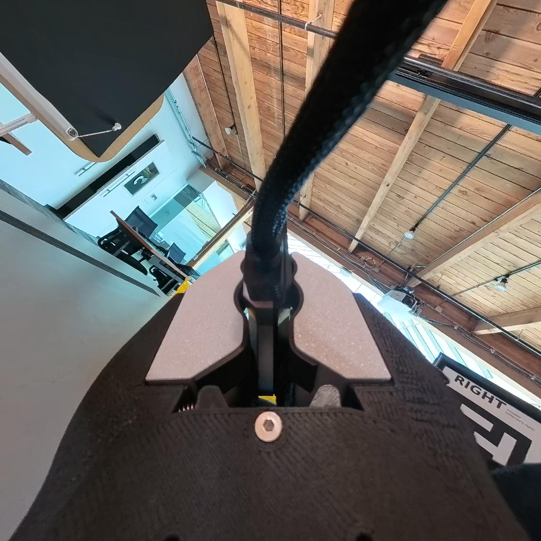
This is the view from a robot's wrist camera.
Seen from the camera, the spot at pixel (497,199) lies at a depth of 2.4 m.
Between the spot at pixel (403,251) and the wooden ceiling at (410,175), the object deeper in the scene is the spot at pixel (403,251).
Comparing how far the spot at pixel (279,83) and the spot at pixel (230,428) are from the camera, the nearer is the spot at pixel (230,428).
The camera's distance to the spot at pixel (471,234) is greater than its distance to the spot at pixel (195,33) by 2.4 m.
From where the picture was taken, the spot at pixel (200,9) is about 0.5 m away.
